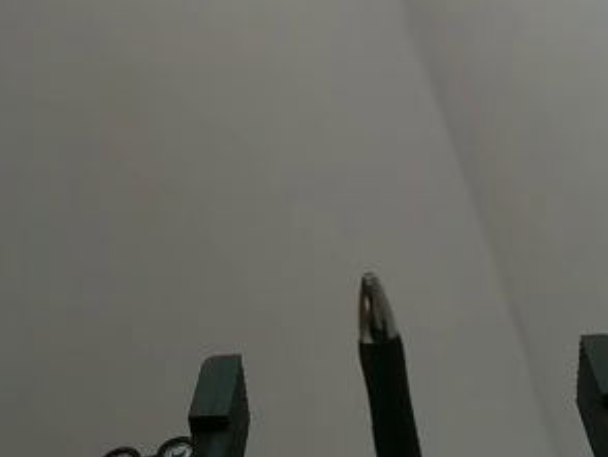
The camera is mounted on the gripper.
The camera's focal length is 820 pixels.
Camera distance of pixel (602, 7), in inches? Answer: The camera is 19.5 in from pixel (602, 7).
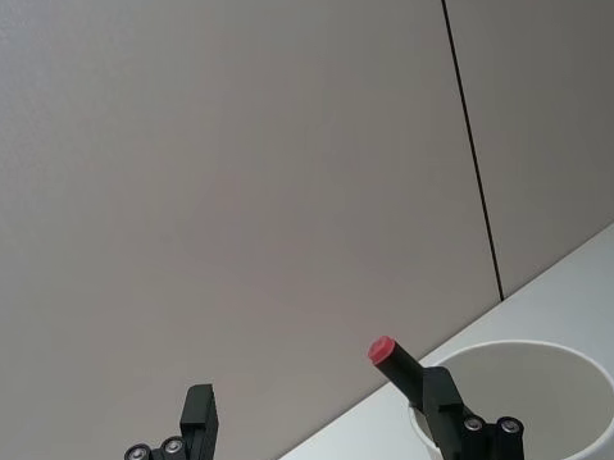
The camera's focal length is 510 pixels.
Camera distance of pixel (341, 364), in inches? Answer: The camera is 16.2 in from pixel (341, 364).
